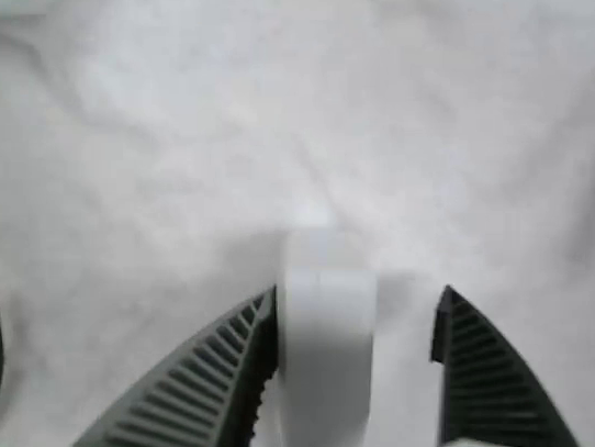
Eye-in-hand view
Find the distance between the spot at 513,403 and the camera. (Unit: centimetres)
Somewhere near 9.0 centimetres.
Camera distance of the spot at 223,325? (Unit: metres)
The spot at 223,325 sits about 0.113 metres away.
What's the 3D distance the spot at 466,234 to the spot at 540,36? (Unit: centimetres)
I get 4.7 centimetres.
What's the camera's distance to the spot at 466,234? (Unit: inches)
Depth: 4.9 inches.
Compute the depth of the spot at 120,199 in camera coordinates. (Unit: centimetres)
Around 12.5 centimetres.
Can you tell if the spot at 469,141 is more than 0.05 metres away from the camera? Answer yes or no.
yes
